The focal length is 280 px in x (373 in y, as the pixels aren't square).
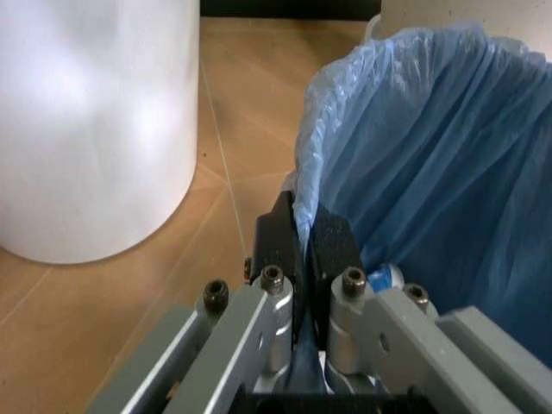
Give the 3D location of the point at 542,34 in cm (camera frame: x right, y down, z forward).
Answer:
(42.1, -20.4, 43.4)

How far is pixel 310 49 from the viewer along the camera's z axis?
2.627ft

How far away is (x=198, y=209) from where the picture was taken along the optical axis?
0.491 meters

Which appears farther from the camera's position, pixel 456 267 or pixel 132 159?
pixel 132 159

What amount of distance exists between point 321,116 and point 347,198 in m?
0.088

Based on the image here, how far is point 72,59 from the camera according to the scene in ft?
0.761

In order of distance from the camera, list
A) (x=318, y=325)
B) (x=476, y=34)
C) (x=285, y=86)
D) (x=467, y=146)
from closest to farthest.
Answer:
(x=318, y=325), (x=476, y=34), (x=467, y=146), (x=285, y=86)

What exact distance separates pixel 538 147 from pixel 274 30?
29.79 inches

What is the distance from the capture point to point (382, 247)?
9.03 inches

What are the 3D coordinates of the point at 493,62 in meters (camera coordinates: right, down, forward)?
(0.118, -0.058, 0.147)

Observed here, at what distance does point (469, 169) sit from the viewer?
0.179m

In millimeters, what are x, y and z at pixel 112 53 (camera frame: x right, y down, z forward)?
(-147, -105, 249)

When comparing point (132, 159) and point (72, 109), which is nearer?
point (72, 109)

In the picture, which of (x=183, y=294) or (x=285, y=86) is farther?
(x=285, y=86)

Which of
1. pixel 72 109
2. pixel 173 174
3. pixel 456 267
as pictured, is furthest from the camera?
pixel 173 174

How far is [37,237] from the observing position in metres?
0.349

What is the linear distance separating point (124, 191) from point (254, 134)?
30.8 cm

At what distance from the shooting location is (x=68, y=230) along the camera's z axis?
1.145ft

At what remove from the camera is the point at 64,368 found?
34.6cm

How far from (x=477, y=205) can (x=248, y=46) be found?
67.7 cm

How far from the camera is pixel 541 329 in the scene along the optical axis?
17.7 cm

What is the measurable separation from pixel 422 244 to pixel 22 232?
44.9 cm

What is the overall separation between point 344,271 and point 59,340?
1.391 feet
